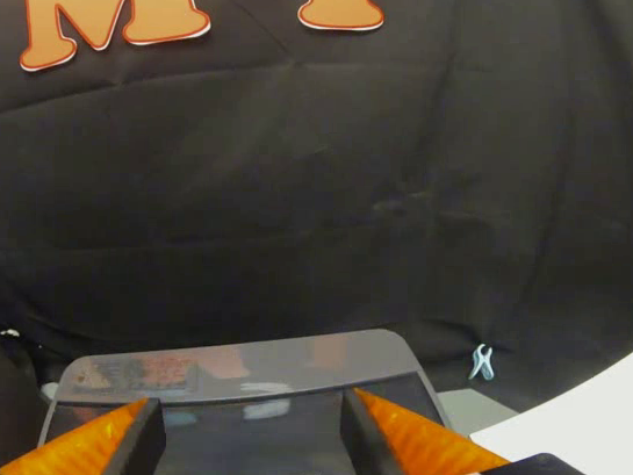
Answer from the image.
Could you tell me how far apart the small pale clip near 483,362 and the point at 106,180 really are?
47.3 inches

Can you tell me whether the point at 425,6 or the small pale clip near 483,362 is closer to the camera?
The point at 425,6

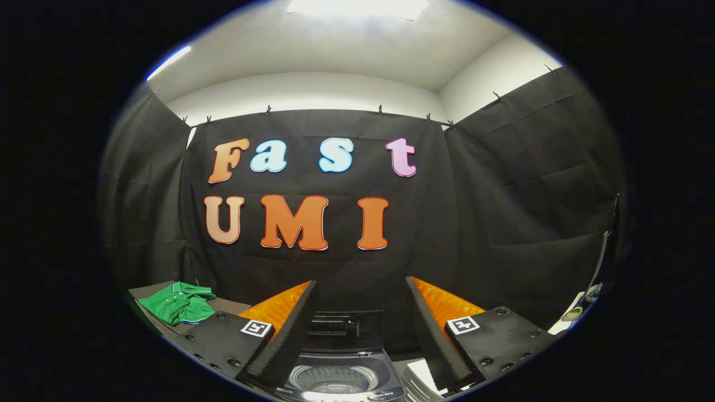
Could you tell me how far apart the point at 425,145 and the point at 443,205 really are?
19.7 inches

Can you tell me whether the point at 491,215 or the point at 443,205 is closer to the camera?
The point at 491,215

